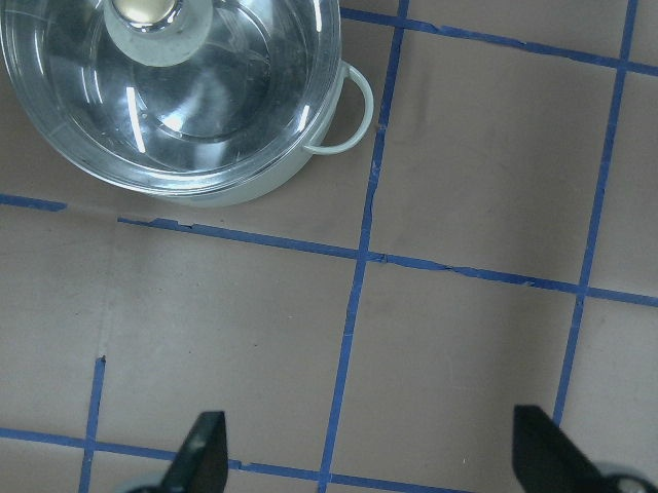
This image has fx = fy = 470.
<question>Is the lid near (168,97) at a distance of less than 15 cm from the tips of the gripper fingers? (Y/N)</question>
<answer>N</answer>
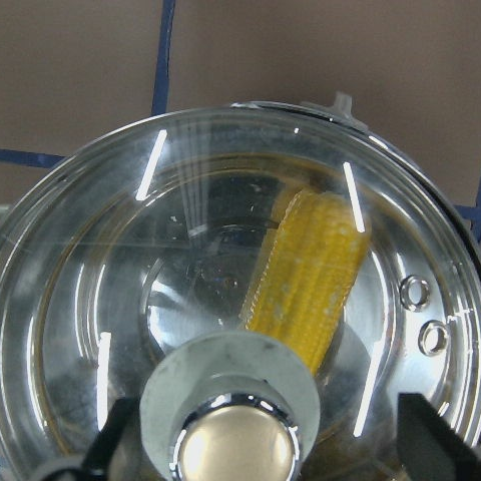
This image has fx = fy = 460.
<question>Is the corn near (317,248) at a distance of less than 27 cm from the tips of the gripper fingers? (Y/N)</question>
<answer>Y</answer>
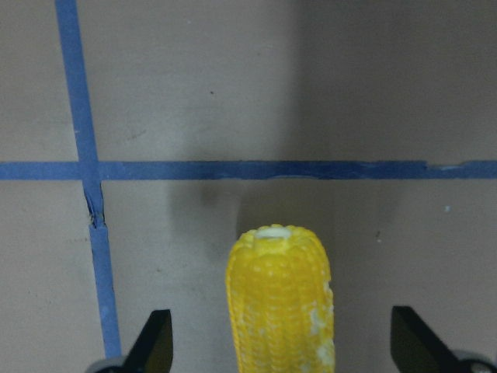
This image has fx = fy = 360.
<question>Is the corn at a distance of less than 3.2 cm from the tips of the gripper fingers? (Y/N)</question>
<answer>Y</answer>
